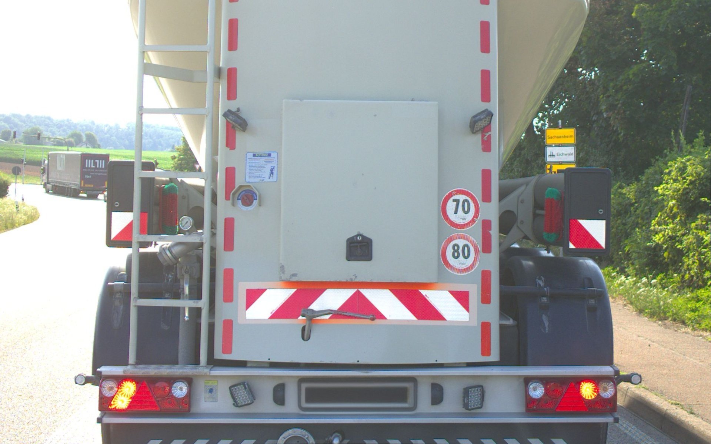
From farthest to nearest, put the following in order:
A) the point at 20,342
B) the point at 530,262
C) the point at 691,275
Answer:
1. the point at 691,275
2. the point at 20,342
3. the point at 530,262

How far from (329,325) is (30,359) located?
21.9 feet

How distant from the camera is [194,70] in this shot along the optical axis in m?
6.74

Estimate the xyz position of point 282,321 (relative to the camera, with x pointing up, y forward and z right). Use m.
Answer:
(-0.48, 5.84, -0.33)

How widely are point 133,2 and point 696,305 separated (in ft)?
35.5

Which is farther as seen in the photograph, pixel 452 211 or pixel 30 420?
pixel 30 420

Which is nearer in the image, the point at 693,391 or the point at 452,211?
the point at 452,211

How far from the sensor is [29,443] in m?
7.87

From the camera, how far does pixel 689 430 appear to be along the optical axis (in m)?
8.20

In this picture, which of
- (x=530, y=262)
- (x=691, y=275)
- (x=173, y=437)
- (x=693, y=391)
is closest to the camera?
(x=173, y=437)

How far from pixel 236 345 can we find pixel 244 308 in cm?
20

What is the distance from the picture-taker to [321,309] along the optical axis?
5.86 meters

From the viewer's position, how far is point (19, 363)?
1152cm

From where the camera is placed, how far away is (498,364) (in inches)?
233

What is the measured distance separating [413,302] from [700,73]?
21304 millimetres

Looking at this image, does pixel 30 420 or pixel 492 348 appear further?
pixel 30 420

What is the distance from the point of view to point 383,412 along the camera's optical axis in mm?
5883

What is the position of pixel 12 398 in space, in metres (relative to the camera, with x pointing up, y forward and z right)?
(-1.36, 9.58, -2.57)

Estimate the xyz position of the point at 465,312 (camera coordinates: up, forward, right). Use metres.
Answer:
(-0.43, 5.87, 0.52)

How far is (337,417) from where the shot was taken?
587 cm

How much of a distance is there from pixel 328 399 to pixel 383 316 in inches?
18.1

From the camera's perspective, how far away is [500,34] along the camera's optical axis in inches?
241

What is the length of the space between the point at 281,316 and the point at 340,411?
21.5 inches
